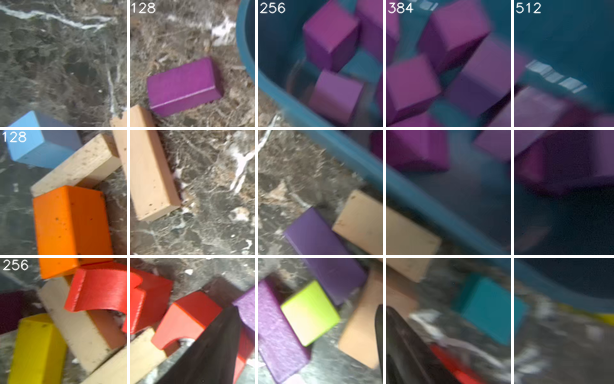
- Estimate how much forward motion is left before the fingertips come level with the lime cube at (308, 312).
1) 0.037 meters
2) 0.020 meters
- 1
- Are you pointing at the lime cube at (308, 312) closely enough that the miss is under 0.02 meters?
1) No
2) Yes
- 1
